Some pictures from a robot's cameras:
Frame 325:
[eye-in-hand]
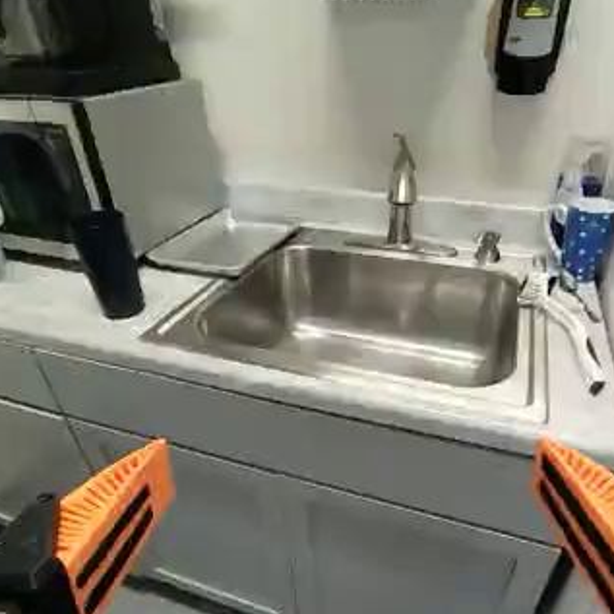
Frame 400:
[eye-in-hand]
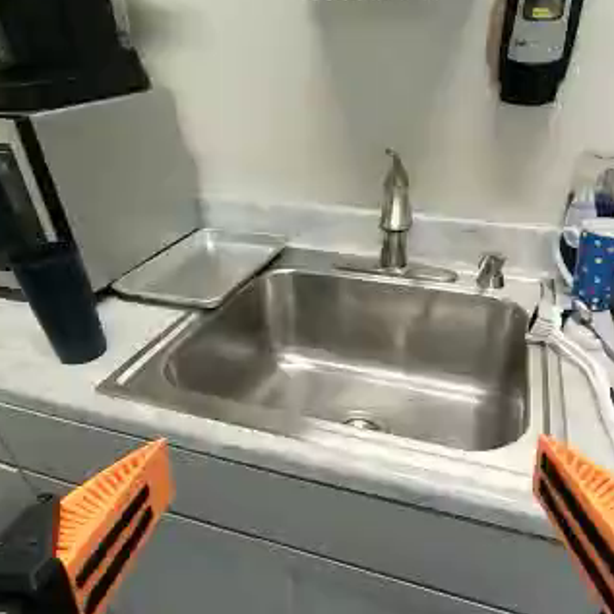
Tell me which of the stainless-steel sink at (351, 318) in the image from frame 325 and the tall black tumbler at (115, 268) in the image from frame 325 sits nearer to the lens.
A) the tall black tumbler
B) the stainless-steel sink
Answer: A
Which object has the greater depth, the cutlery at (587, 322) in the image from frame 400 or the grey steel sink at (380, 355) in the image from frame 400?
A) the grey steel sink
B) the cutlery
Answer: A
